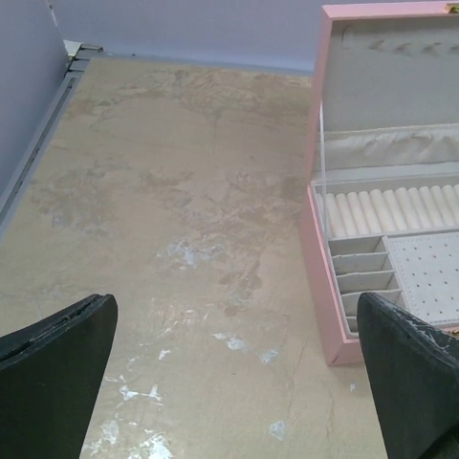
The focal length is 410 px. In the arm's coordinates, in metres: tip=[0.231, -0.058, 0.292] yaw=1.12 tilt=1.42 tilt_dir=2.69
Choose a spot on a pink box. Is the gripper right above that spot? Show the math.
Pink box: at (434, 76)
Spot straight below the gripper: (236, 428)
Offset right in the image: about 0.175 m
Offset up in the image: about 0.269 m
Image right, in the arm's axes = (cos(yaw), sin(yaw)) = (cos(1.12), sin(1.12)) = (0.436, 0.900)
Image up, in the arm's axes = (-sin(yaw), cos(yaw)) = (-0.900, 0.436)
Move = offset right * image right + offset up * image up = 0.175 * (0.436, 0.900) + 0.269 * (-0.900, 0.436) = (-0.166, 0.275) m
New position = tip + move = (0.231, -0.058) + (-0.166, 0.275) = (0.065, 0.217) m
Length of the move = sqrt((-0.166)^2 + 0.275^2) = 0.321 m
Lined up (within 0.02 m)? 0.321 >= 0.02, so no
